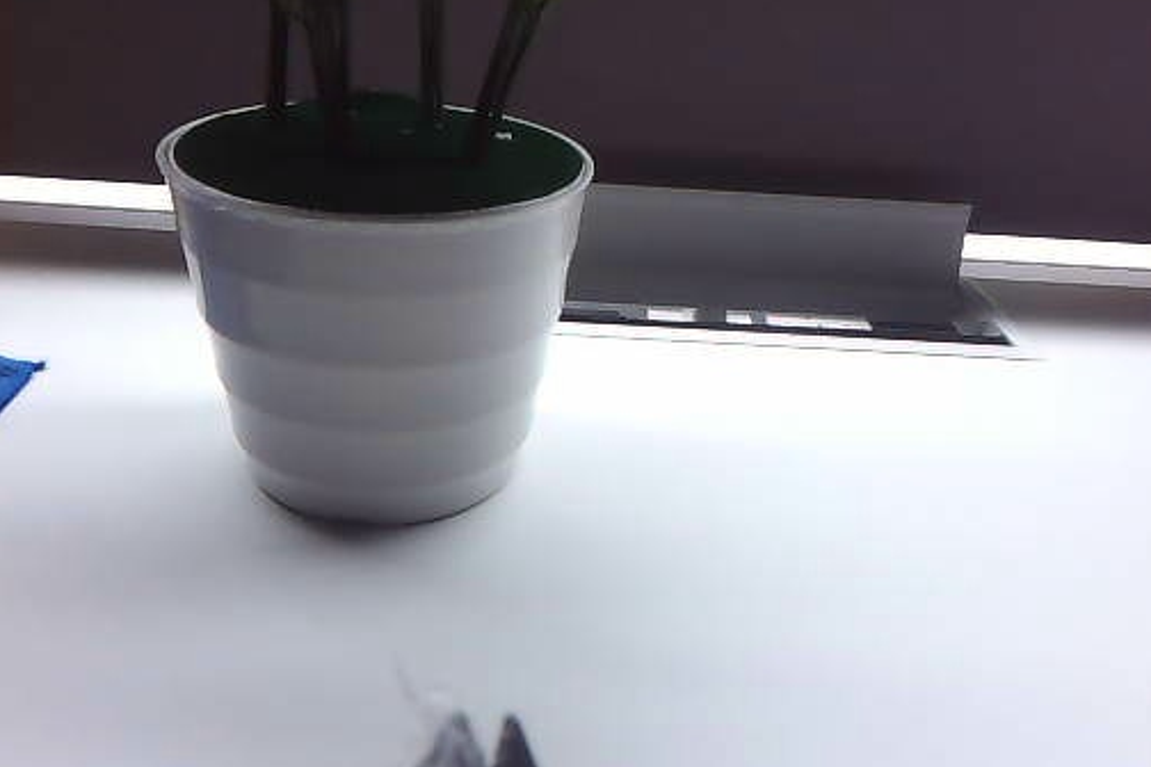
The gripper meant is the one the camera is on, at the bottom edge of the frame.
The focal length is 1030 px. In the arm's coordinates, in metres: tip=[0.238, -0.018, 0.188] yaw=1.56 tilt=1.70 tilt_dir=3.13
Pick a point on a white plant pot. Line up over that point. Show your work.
White plant pot: at (380, 341)
Spot straight below the gripper: below the picture
Offset right in the picture ≈ -0.059 m
Offset up in the picture ≈ 0.250 m
Picture right, in the arm's axes = (cos(yaw), sin(yaw)) = (cos(1.56), sin(1.56)) = (0.011, 1.000)
Picture up, in the arm's axes = (-sin(yaw), cos(yaw)) = (-1.000, 0.011)
Move = offset right × picture right + offset up × picture up = -0.059 × (0.011, 1.000) + 0.250 × (-1.000, 0.011) = (-0.251, -0.056) m
Goal = tip + move = (0.238, -0.018) + (-0.251, -0.056) = (-0.013, -0.074) m
Distance to move = √((-0.251)² + (-0.056)²) = 0.257 m
Lined up before the move (within 0.02 m)? 0.257 ≥ 0.02, so no
